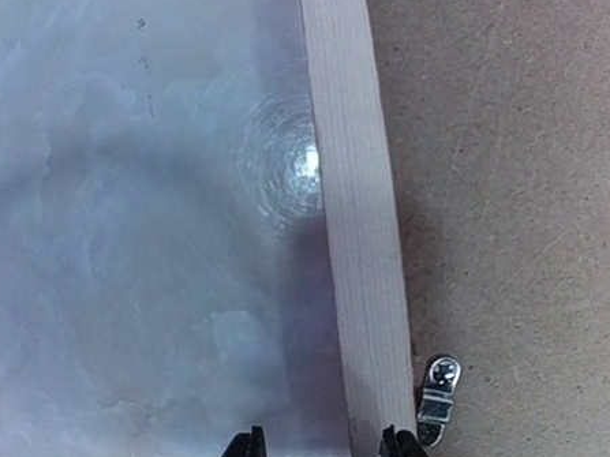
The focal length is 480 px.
<question>In this picture, how far from the camera is the spot at [78, 231]?</question>
<answer>126 mm</answer>
<question>distance camera the spot at [206, 266]</question>
<answer>123 mm</answer>
<question>What distance is the spot at [42, 265] from the camera at?</question>
<answer>127 mm</answer>
<question>Tell me the distance from the camera to the spot at [583, 161].</question>
<answer>108 mm</answer>
<question>how far the spot at [42, 265] from the spot at [206, 266]</question>
<answer>52 mm</answer>
<question>is the spot at [486, 394] closer than 70 mm to the camera</question>
<answer>No</answer>
